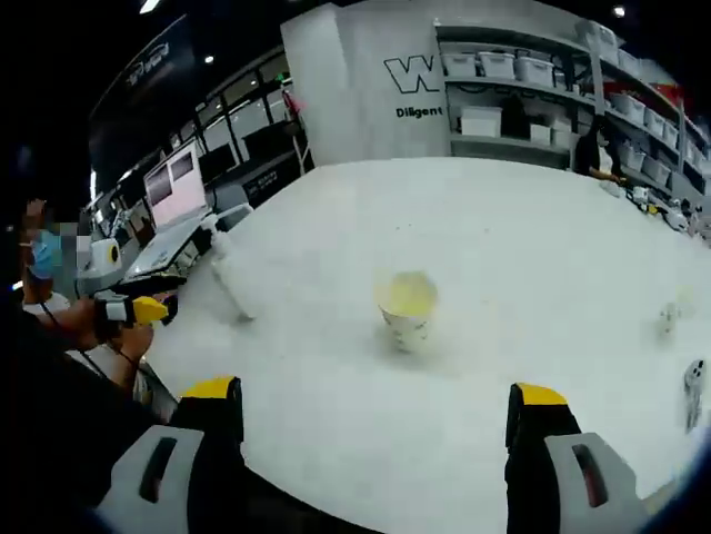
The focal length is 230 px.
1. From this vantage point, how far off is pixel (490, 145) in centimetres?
201.3
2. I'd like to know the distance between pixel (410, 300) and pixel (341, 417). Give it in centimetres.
16.4
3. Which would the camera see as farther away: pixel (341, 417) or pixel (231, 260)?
pixel (231, 260)
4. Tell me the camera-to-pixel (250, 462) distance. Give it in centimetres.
19.6
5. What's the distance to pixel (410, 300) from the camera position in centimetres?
28.1
